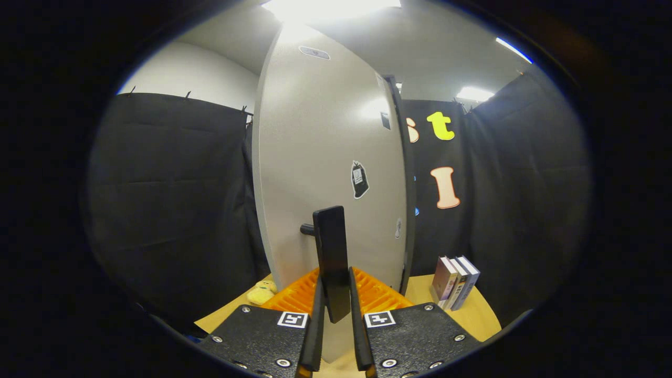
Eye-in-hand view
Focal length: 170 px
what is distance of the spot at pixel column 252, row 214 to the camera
111.3 cm

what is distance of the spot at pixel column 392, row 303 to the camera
8.1 cm

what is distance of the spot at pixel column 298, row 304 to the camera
8.6 cm

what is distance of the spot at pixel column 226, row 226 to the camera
97.4 cm

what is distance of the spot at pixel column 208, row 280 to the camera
73.7 cm

